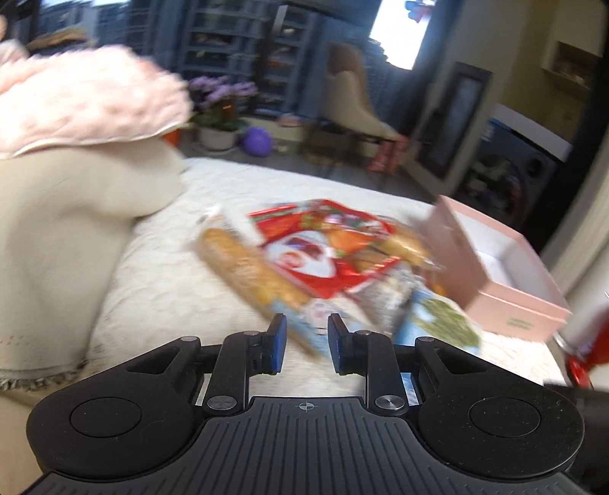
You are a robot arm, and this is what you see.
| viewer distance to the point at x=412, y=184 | 7 feet |
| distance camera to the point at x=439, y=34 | 5 feet |
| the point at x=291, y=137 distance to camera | 7 feet |
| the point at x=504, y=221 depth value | 4 feet |
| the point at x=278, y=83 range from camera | 6 feet |
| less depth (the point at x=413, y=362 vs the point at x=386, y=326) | the point at x=413, y=362 |
